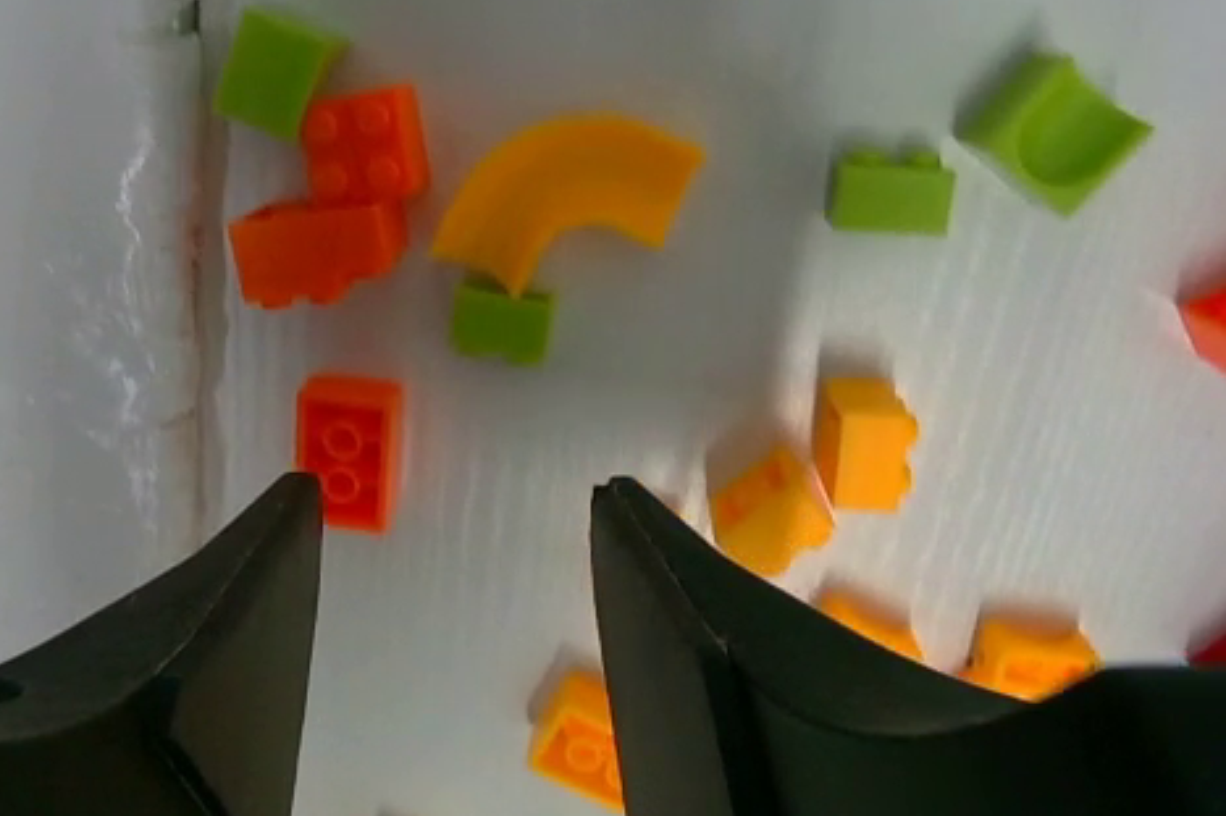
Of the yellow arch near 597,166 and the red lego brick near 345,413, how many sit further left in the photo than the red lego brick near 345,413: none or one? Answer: none
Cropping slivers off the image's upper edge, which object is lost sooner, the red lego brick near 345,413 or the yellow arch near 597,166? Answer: the yellow arch
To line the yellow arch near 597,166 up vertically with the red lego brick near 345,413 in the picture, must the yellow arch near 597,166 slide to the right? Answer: no
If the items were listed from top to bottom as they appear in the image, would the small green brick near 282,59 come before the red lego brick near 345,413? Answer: yes
